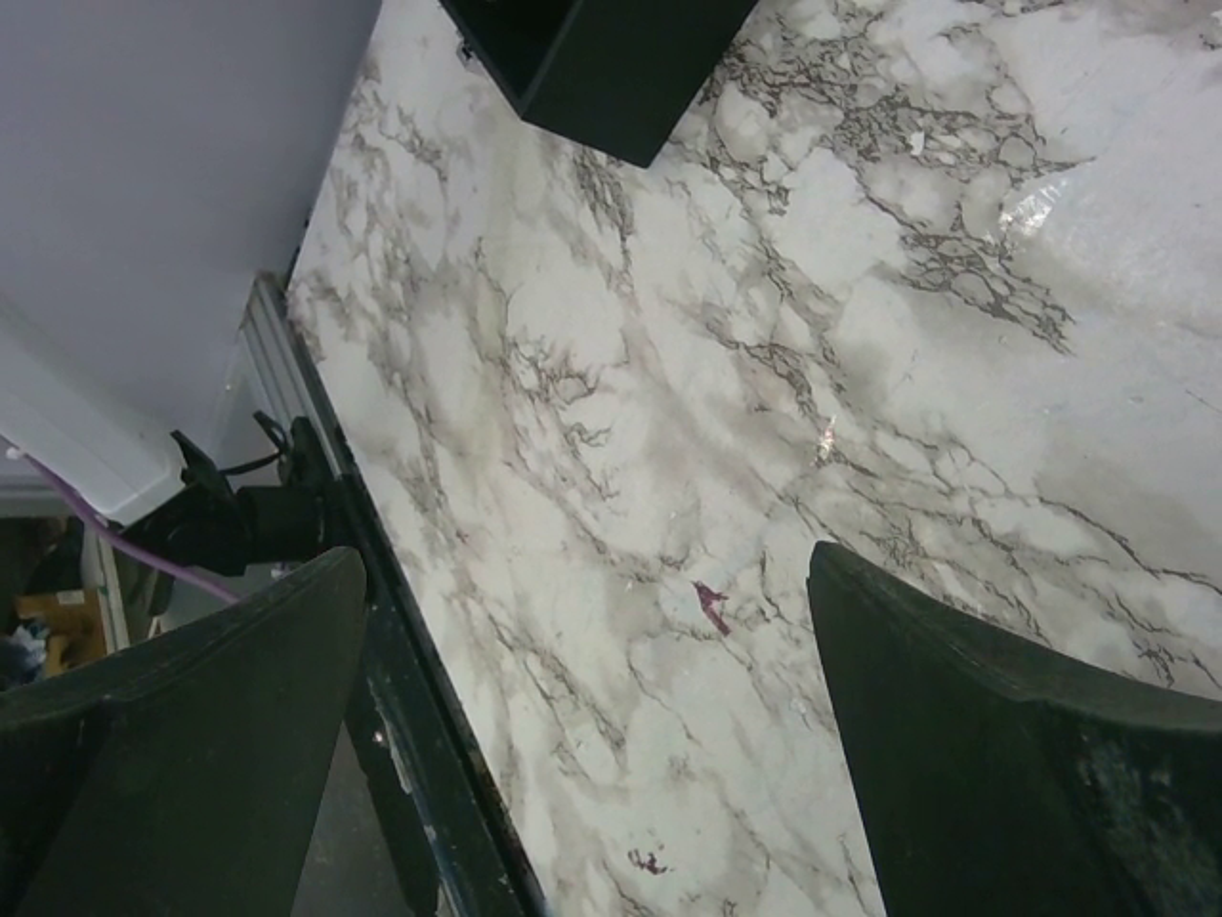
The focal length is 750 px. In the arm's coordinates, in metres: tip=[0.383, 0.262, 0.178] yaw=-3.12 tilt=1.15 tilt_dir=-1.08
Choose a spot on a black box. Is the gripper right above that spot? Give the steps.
Black box: at (600, 71)
Going straight down, the gripper lands at: (927, 541)
Offset right in the picture ≈ -0.101 m
Offset up in the picture ≈ 0.192 m
Picture right, in the arm's axes = (cos(yaw), sin(yaw)) = (cos(-3.12), sin(-3.12)) = (-1.000, -0.022)
Picture up, in the arm's axes = (-sin(yaw), cos(yaw)) = (0.022, -1.000)
Move = offset right * picture right + offset up * picture up = -0.101 * (-1.000, -0.022) + 0.192 * (0.022, -1.000) = (0.105, -0.190) m
New position = tip + move = (0.383, 0.262) + (0.105, -0.190) = (0.488, 0.072) m
Length of the move = sqrt(0.105^2 + (-0.190)^2) = 0.217 m
Lined up (within 0.02 m)? 0.217 >= 0.02, so no
